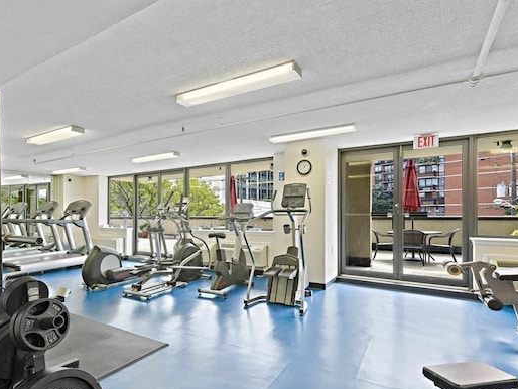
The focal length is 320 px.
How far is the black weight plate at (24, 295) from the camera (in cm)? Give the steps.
Endpoints: (0, 311), (48, 287)
Actual size ≈ 30.4 cm
Size in the image = √((48 − 0)² + (311 − 287)²) = 54 px
Depth = focal length × actual size / size in the image = 320 × 30.4 / 54 = 180.1 cm
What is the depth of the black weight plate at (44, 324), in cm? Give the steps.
Endpoints: (10, 324), (70, 324)
Actual size ≈ 29.7 cm
Size in the image = 70 − 10 = 60 px
Depth = focal length × actual size / size in the image = 320 × 29.7 / 60 = 158.4 cm
